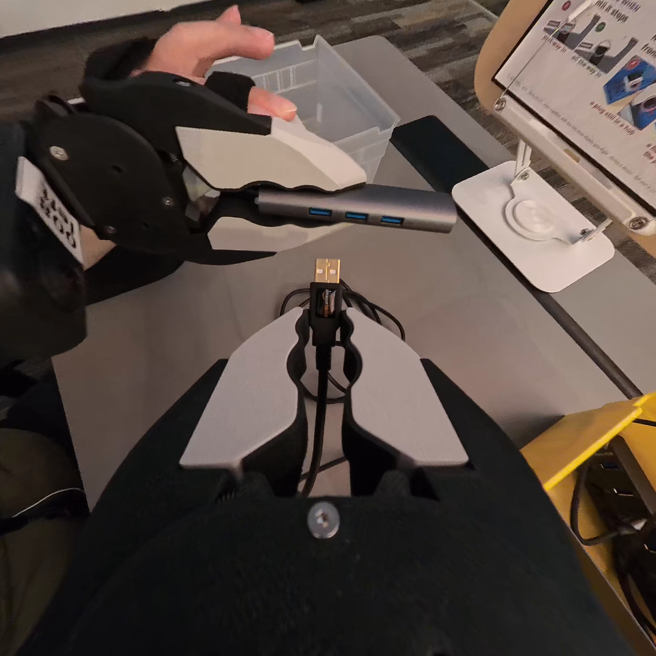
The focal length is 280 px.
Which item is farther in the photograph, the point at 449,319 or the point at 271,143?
the point at 449,319

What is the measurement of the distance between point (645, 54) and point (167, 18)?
2857 millimetres

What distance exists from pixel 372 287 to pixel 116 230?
288 mm

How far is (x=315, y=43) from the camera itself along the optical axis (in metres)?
0.414

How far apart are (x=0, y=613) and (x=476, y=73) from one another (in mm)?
741

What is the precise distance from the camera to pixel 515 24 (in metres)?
0.295

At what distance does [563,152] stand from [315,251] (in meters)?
0.291

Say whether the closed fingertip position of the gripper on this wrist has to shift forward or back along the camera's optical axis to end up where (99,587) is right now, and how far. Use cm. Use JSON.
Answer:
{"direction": "back", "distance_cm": 10.0}

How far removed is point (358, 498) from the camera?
5.4 centimetres

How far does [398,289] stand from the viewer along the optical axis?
0.379 m

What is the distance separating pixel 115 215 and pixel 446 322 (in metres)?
0.351

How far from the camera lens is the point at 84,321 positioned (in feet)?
0.384

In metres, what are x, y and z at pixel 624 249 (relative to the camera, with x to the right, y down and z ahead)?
(1.455, -0.383, 1.351)

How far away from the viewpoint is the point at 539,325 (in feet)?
1.212

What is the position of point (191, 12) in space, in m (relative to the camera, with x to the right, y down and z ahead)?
(-0.955, -2.210, 1.926)

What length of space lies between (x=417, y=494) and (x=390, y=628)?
28 mm

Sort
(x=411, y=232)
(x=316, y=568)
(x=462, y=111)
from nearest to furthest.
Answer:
(x=316, y=568) → (x=411, y=232) → (x=462, y=111)

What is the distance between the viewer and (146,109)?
113 mm

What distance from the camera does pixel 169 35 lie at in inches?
5.67

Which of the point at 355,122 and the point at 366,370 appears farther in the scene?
the point at 355,122

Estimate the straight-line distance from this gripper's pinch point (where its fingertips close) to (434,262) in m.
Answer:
0.309

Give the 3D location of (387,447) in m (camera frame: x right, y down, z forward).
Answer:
(0.015, 0.029, 0.067)

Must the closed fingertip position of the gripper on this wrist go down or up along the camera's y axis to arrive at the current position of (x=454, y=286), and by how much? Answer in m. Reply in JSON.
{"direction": "up", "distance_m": 0.052}

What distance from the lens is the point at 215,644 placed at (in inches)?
1.48

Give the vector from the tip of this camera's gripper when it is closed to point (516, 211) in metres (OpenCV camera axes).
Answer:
(0.293, -0.173, 0.281)

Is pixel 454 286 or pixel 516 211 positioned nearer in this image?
pixel 454 286

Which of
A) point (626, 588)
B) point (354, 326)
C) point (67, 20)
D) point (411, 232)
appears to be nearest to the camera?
point (354, 326)
